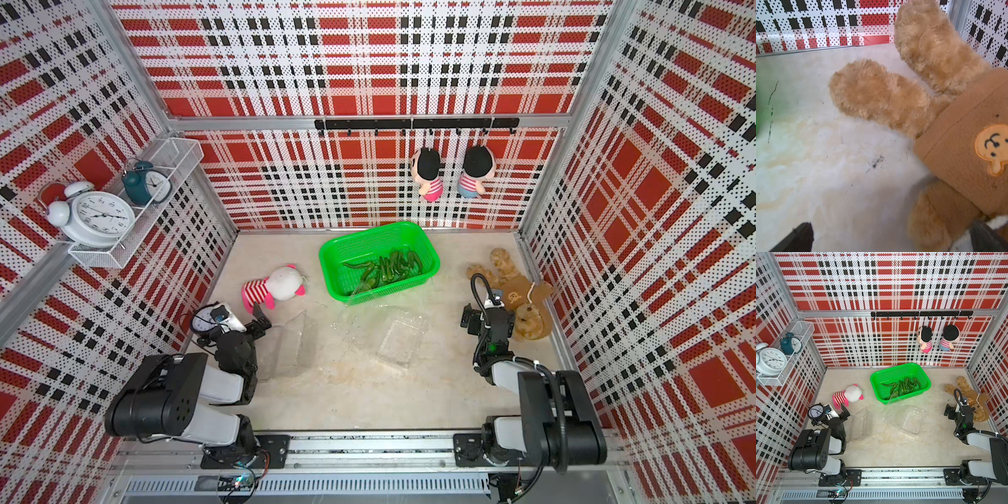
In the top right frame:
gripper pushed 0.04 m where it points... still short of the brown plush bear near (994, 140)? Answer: Yes
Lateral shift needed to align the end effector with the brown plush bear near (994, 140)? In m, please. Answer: Right by 0.090 m
